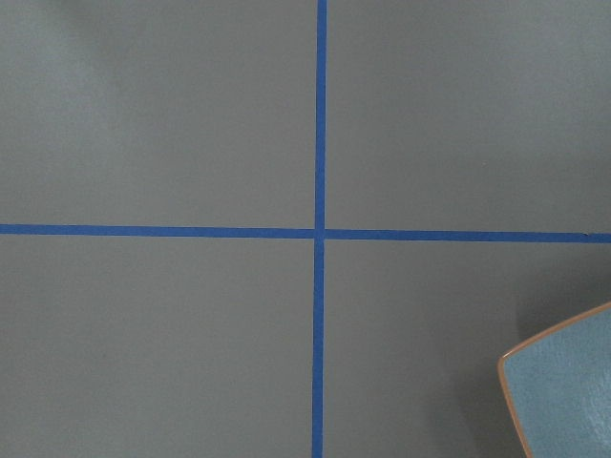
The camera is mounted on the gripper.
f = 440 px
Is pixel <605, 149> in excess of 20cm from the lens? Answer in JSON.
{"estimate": true}

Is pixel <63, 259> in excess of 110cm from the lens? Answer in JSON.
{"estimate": false}

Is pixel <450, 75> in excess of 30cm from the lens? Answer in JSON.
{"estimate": true}

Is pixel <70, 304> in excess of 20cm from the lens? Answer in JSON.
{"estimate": true}

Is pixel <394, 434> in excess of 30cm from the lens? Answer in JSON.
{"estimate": true}

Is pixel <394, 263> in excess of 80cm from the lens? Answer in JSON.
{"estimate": false}

